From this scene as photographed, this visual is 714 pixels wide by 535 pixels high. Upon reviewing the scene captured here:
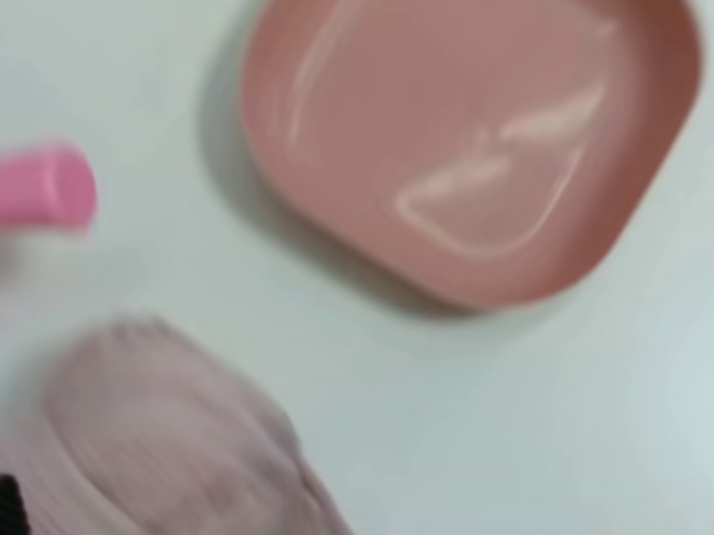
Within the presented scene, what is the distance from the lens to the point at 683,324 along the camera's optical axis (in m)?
0.290

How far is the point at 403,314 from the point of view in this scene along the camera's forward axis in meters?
0.285

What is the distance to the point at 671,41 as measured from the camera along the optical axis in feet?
1.041

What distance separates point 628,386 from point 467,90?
0.119 m

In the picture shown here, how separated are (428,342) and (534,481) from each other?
0.055 m

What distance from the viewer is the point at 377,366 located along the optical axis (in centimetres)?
28.0

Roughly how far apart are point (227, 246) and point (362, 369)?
6.1 cm

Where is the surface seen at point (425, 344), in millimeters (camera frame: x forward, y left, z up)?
(283, -23, -26)

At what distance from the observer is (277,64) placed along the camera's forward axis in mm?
305

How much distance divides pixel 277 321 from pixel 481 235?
78 mm

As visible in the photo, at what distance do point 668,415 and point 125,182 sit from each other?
0.643ft

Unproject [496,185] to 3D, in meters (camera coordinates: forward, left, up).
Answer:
(0.304, -0.050, 0.029)

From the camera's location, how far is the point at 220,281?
11.00 inches

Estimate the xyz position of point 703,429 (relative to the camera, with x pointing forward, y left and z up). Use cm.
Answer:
(28.1, -11.3, -5.3)

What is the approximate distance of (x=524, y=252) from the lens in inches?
11.72

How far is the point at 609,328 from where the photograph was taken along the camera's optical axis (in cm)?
28.8

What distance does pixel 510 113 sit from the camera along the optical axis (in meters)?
0.312

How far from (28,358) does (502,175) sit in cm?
17.1
